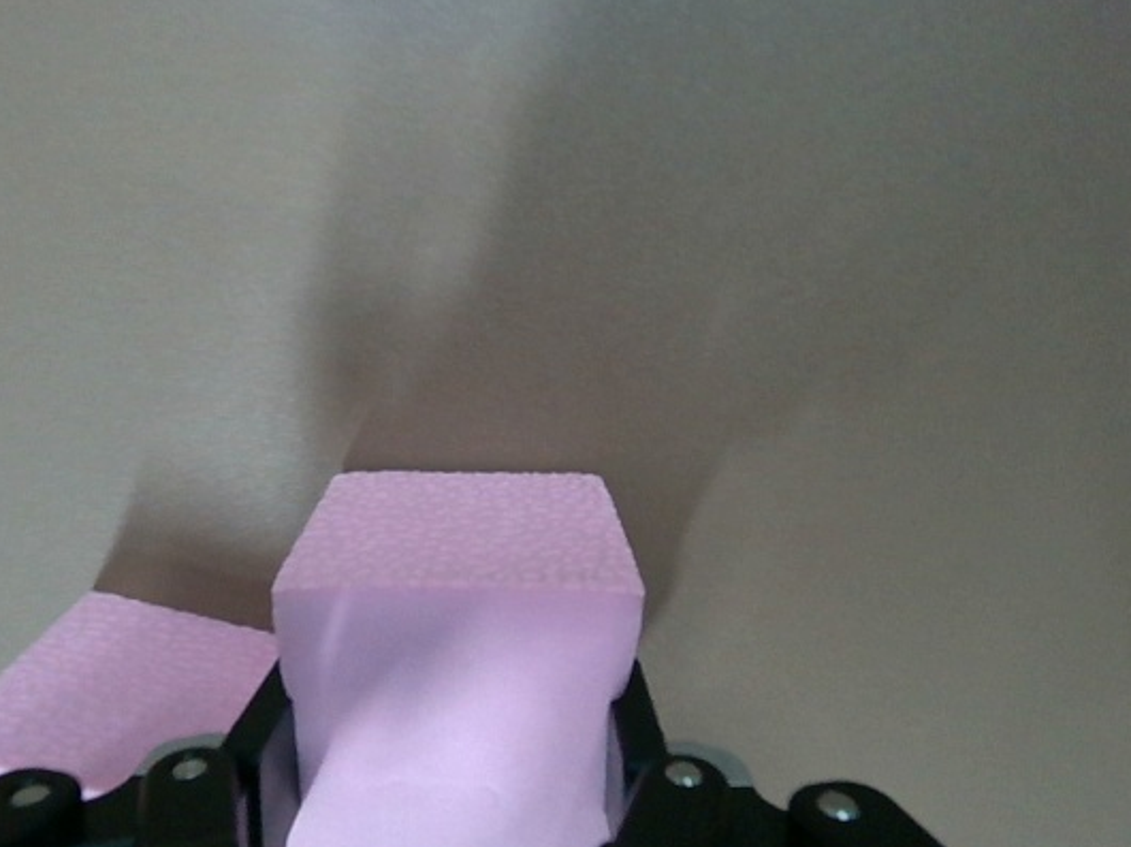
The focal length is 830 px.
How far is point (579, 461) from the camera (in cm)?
18.9
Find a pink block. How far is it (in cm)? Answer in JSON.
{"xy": [457, 609], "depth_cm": 13.2}
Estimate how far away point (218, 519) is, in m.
0.193
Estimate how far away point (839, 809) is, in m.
0.105
